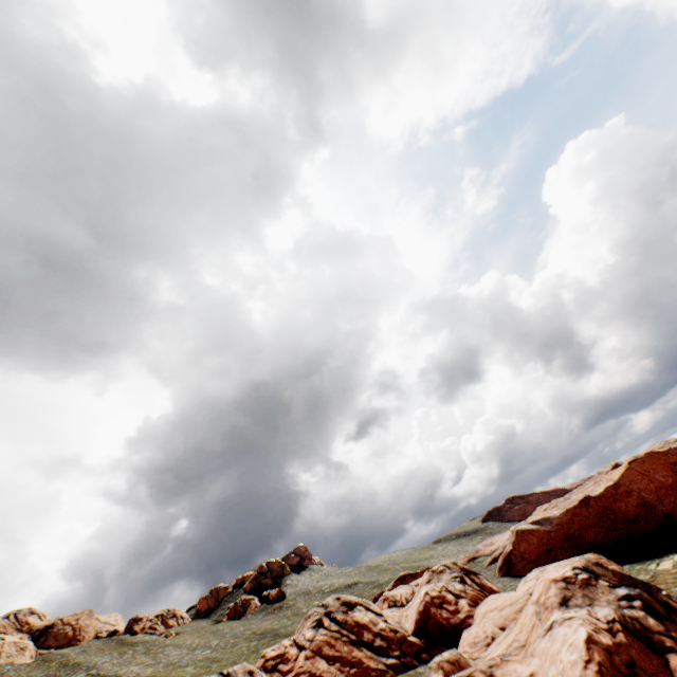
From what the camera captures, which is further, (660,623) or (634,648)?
(660,623)

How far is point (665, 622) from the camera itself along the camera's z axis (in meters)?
19.1

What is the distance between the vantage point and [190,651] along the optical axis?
54625 millimetres

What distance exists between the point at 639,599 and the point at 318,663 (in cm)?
2714

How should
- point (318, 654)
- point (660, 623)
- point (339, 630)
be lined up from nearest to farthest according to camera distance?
point (660, 623) → point (318, 654) → point (339, 630)

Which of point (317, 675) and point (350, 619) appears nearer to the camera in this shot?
point (317, 675)

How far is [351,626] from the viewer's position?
35.5 metres

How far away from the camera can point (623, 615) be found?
63.3ft

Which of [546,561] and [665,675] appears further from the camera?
[546,561]

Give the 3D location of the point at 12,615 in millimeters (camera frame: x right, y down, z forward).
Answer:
(-72124, 61136, 74812)

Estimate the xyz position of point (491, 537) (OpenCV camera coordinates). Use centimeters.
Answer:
(3356, 4377, 7431)

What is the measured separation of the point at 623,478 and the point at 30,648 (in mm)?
99366

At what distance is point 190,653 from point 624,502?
6934cm

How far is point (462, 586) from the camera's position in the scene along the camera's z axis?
40406 mm

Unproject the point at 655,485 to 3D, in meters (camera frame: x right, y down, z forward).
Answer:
(45.77, 21.17, 48.91)

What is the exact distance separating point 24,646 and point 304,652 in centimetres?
5982

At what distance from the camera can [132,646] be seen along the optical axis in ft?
187

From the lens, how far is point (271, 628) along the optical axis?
187ft

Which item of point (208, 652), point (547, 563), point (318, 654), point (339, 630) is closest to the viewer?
point (318, 654)

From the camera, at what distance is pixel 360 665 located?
31.8 metres

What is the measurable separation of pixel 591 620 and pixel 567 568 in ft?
21.9

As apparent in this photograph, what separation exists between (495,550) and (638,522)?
2505 cm

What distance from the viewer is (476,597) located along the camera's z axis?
129 ft
